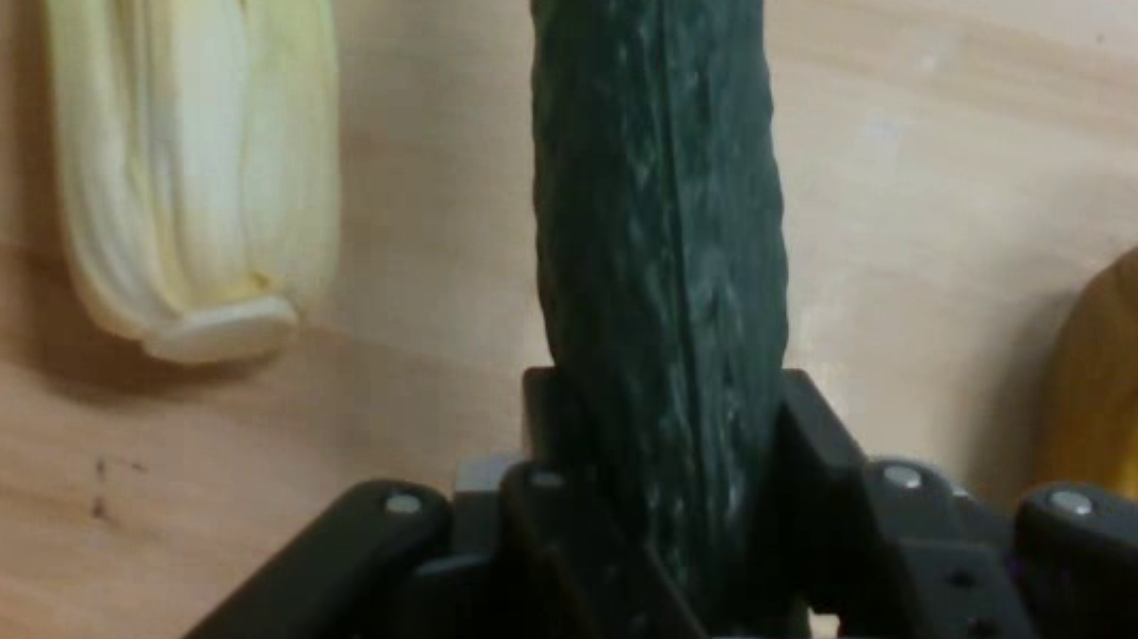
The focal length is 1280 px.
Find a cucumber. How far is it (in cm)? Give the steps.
Pixel: (661, 260)
Edge pixels: (536, 168), (774, 157)
Apparent span = sqrt((774 - 536)^2 + (168 - 157)^2) = 238 px
Real span ≈ 3.0 cm
Distance from the camera = focal length * real span / apparent span = 1280 * 3.0 / 238 = 16.1 cm
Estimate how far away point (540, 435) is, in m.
0.151
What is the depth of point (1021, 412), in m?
0.286
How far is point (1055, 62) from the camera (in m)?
0.318
